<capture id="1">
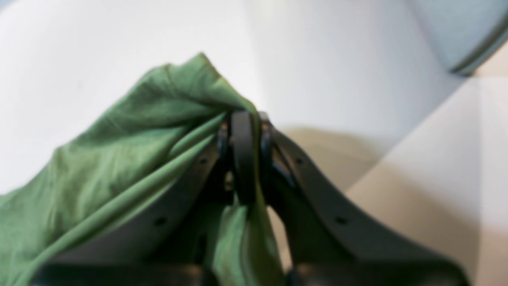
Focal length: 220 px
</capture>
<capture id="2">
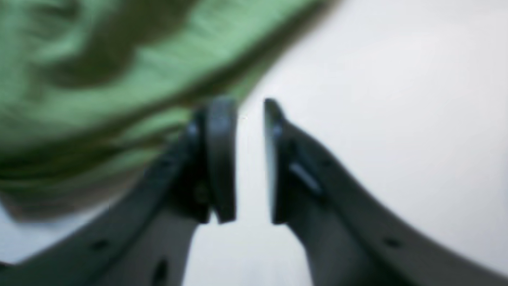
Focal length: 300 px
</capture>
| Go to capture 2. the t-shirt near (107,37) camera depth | 8.5 in |
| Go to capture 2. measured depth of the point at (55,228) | 8.7 in |
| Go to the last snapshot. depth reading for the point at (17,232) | 8.7 in |
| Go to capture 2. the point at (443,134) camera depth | 8.8 in |
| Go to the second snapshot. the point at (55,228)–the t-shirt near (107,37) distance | 5.8 in |
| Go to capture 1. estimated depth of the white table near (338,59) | 7.9 in |
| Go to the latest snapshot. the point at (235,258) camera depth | 8.3 in |
